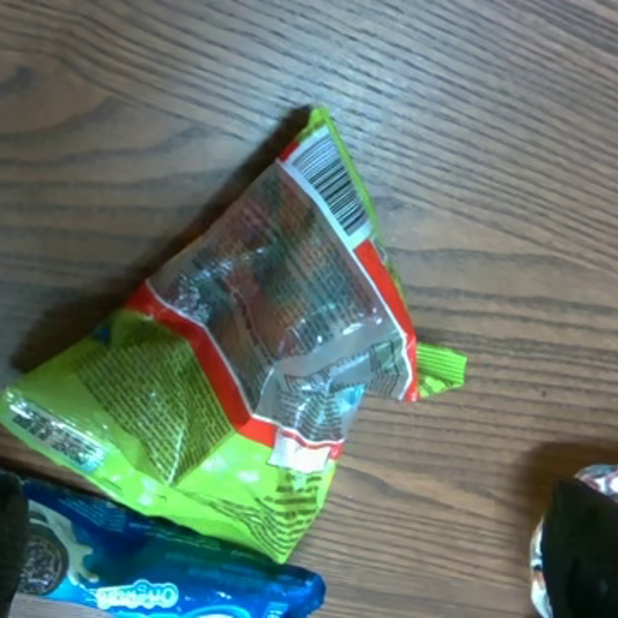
What's the image-vertical offset of the packet @ (x=115, y=560) from the gripper's line in the wrist camera (metres)? Digits only. Positive means up.
-0.118

How far apart sideways are the gripper tips and the packet @ (x=115, y=560), and in what direction (metres)? Digits only. Positive means left.
+0.065

Does the snack bag @ (x=193, y=405) appear on the left or right relative to the tool tip?
left

Please estimate how far the snack bag @ (x=193, y=405) lies ahead of the gripper tips along its pointing axis. Measure in metres. Digits only.
0.097

